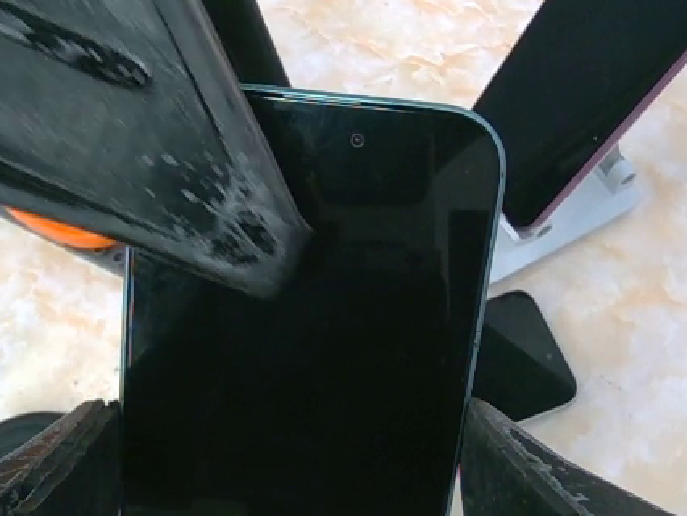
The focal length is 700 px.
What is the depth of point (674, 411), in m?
0.36
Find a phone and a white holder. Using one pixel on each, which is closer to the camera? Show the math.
Phone: pixel (297, 391), depth ~ 13.7 cm
White holder: pixel (602, 197), depth ~ 40.4 cm
Compare the depths: 13.7 < 40.4
Closer: phone
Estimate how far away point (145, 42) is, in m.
0.10
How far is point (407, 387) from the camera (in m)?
0.14
